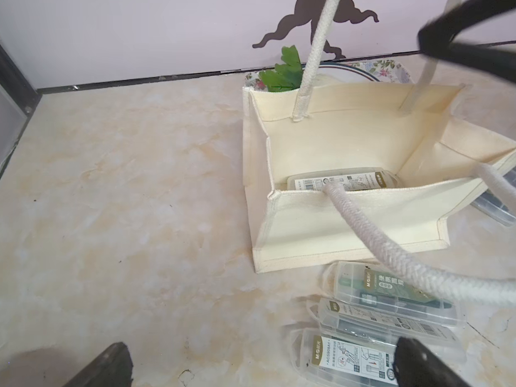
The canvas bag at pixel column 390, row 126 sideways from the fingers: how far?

5.9 inches to the right.

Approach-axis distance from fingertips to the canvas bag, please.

10.1 inches.

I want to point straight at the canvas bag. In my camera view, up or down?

Up.

